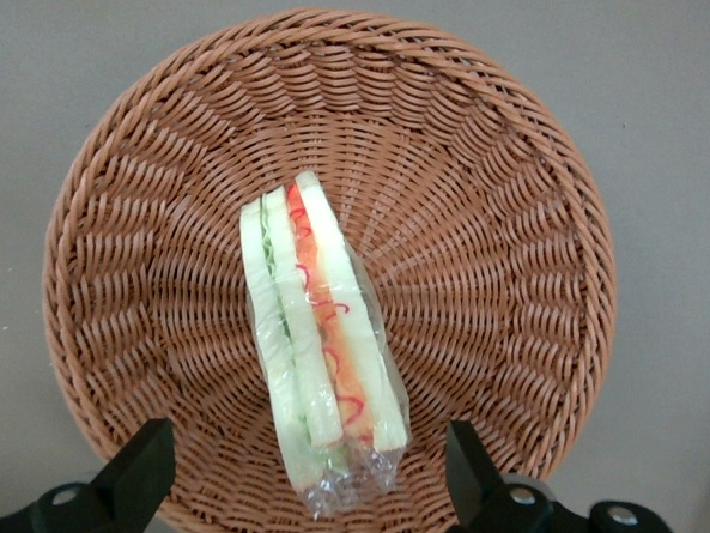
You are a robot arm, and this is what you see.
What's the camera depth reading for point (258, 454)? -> Around 11.3 inches.
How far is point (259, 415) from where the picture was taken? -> Looks like 11.2 inches.
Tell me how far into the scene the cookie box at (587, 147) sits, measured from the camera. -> I can't tell, because I don't see any cookie box.
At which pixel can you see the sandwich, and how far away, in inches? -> (319, 346), 7.4 inches
